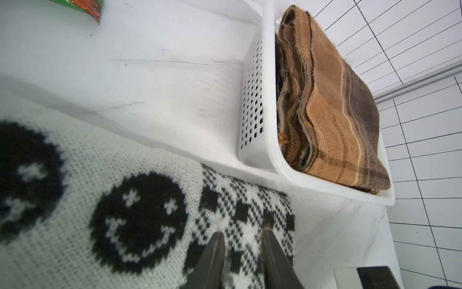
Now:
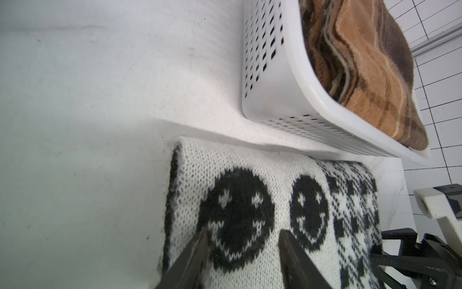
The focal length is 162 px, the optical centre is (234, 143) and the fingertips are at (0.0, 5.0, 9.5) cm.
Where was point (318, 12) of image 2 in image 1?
[295, 97]
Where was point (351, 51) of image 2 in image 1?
[315, 130]
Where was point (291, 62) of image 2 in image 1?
[268, 149]
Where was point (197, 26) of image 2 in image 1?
[207, 91]
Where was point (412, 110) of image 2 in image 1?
[370, 162]
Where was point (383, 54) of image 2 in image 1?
[349, 116]
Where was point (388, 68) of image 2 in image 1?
[350, 131]
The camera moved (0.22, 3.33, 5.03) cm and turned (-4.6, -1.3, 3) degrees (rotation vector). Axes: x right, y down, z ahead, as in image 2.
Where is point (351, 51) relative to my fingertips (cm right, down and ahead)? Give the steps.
In image 1: (315, 130)
Lens distortion: small, but non-square pixels can throw off triangulation
Estimated depth ≈ 12.9 cm
Right of the camera ≈ 9.3 cm
Down from the camera ≈ -6.9 cm
Offset = (right, down, depth) - fingertips = (9.3, -6.9, 12.9) - (0.0, 5.0, 9.5) = (9.3, -11.9, 3.4) cm
Between the fingers? no
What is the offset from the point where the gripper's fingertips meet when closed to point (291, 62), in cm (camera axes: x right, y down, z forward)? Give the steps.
In image 1: (268, 149)
Lens distortion: small
Corrected for the turn = (268, 149) rotated by (4.6, 1.3, -3) degrees = (272, 134)
Shift in y = 134 - 62 = 72 px
Pixels from centre = 134 - 143 = -9 px
Depth = (focal length × move down - pixels from centre × move ahead) / shift = (162 × 3.33 - (-9) × 5.03) / 72 = (539.46 - (-45.27)) / 72 = 584.73 / 72 = 8.1 cm
Right of the camera ≈ 2.8 cm
Down from the camera ≈ -3.8 cm
Offset = (right, down, depth) - fingertips = (2.8, -3.8, 8.1) - (0.0, 5.0, 9.5) = (2.8, -8.8, -1.4) cm
Between the fingers? no
